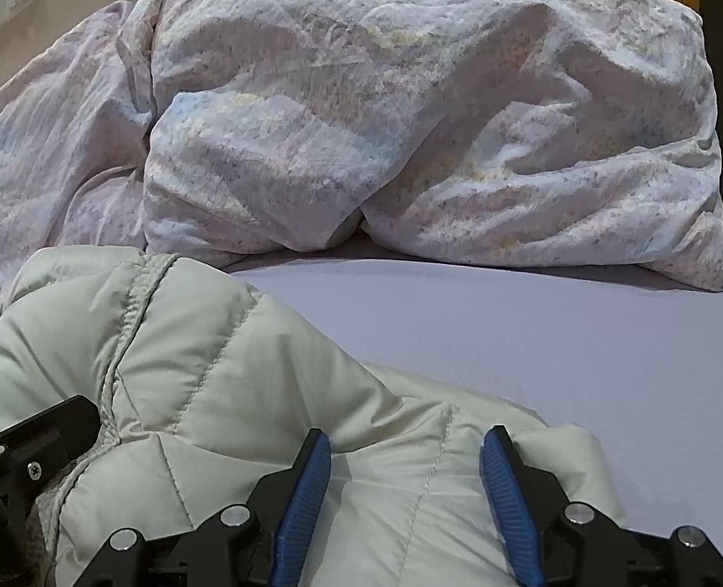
Operator: Find the distance between the spot at pixel column 575, row 36 and the camera. Tell me briefly.
Robot: In camera coordinates, the spot at pixel column 575, row 36 has a depth of 22.7 cm.
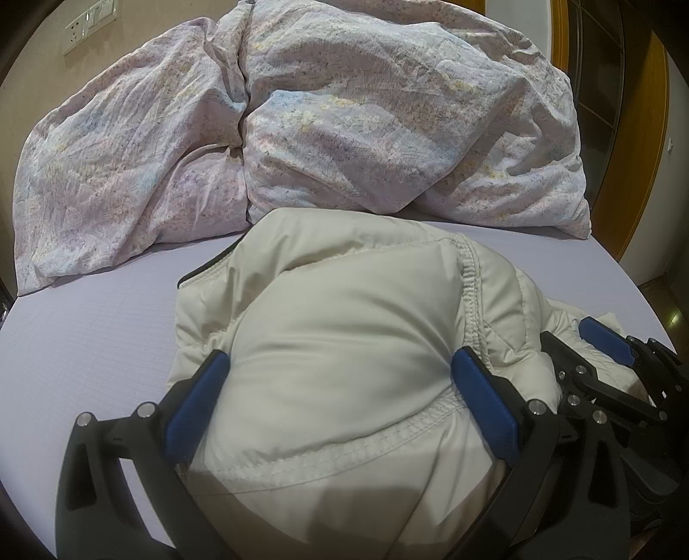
Operator: Find the distance between the spot at pixel column 362, row 84 and the camera. Tell me briefly.
Robot: In camera coordinates, the spot at pixel column 362, row 84 has a depth of 24.2 cm.
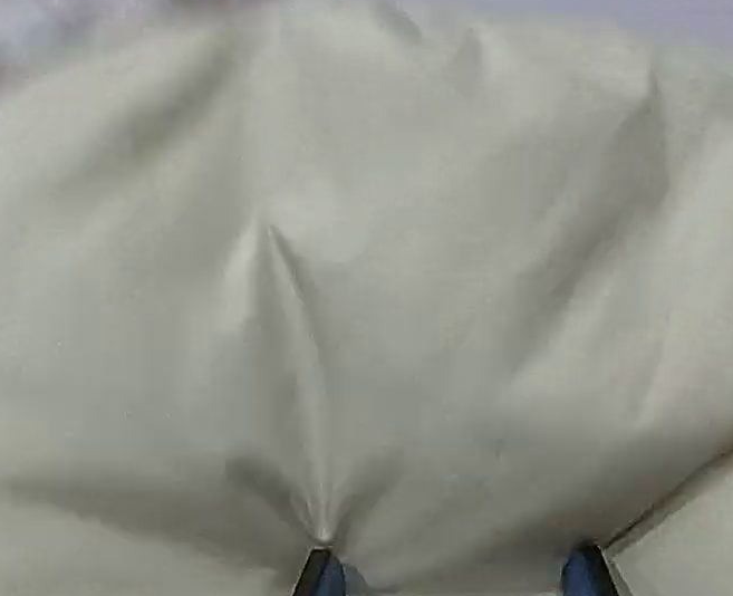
Operator: Find the distance between the spot at pixel column 422, row 548 and the camera. Tell me briefly.
Robot: In camera coordinates, the spot at pixel column 422, row 548 has a depth of 11.5 cm.
